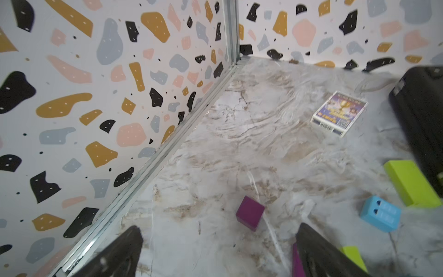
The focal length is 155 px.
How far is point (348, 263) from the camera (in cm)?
6.2
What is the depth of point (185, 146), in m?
0.324
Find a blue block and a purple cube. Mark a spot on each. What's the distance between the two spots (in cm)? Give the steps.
Blue block: pixel (381, 215), depth ≈ 19.0 cm
Purple cube: pixel (250, 213), depth ≈ 20.4 cm
Offset in the image plane ≈ 15.8 cm
Depth offset = 20.4 - 19.0 = 1.4 cm
Distance = sqrt(offset in the image plane^2 + depth offset^2) = sqrt(15.8^2 + 1.4^2) = 15.9 cm
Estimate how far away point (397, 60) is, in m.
0.352
